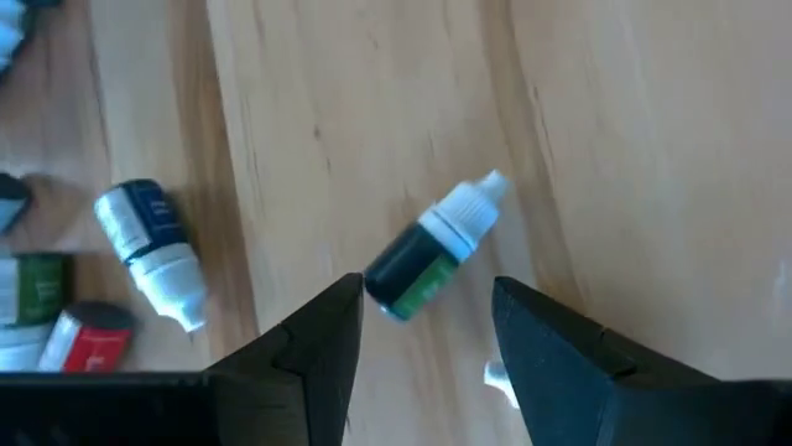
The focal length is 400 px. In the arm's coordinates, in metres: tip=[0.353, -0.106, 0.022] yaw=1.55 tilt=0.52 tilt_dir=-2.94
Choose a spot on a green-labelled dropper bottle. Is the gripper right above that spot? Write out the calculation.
Green-labelled dropper bottle: at (436, 252)
Where the gripper would land: (435, 296)
Error right in the image ≈ 0.001 m
Error up in the image ≈ 0.012 m
Image right, in the arm's axes = (cos(yaw), sin(yaw)) = (cos(1.55), sin(1.55)) = (0.021, 1.000)
Image up, in the arm's axes = (-sin(yaw), cos(yaw)) = (-1.000, 0.021)
Move = error right × image right + error up × image up = 0.001 × (0.021, 1.000) + 0.012 × (-1.000, 0.021) = (-0.012, 0.001) m
Goal = tip + move = (0.353, -0.106) + (-0.012, 0.001) = (0.341, -0.105) m
Length of the move = √((-0.012)² + 0.001²) = 0.012 m
Lined up (within 0.02 m)? 0.012 < 0.02, so yes
